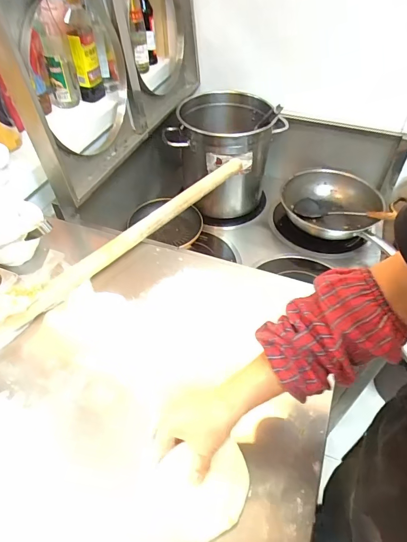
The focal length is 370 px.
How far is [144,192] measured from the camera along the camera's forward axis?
1.340 meters

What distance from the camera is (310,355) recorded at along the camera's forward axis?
35.9 cm

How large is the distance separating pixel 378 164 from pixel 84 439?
4.061 ft

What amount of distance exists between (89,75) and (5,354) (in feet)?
2.520

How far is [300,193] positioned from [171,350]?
922 mm

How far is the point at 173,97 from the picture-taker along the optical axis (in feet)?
3.858

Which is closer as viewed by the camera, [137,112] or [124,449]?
[124,449]

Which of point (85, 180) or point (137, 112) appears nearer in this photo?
point (85, 180)

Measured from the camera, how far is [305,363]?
1.194 feet

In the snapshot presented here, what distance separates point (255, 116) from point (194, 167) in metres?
0.385

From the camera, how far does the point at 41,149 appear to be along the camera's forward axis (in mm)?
710

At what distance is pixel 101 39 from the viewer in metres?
0.979

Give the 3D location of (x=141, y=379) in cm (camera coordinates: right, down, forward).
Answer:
(-9.7, 16.9, 56.9)

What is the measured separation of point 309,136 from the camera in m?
1.201

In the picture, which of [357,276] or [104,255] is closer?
[357,276]

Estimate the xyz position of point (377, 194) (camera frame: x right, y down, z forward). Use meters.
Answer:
(0.610, -0.268, 1.281)

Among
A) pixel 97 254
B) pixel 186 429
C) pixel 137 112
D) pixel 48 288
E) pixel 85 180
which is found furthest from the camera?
pixel 137 112

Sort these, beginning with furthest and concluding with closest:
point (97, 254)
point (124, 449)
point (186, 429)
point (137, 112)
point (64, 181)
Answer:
point (137, 112), point (64, 181), point (97, 254), point (124, 449), point (186, 429)

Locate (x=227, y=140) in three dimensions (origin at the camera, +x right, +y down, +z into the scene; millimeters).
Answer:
(68, -375, 1051)

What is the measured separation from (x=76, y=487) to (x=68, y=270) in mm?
343

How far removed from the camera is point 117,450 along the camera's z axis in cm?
51.1

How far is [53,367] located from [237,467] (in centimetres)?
31.0

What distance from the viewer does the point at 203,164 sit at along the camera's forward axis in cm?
147.1
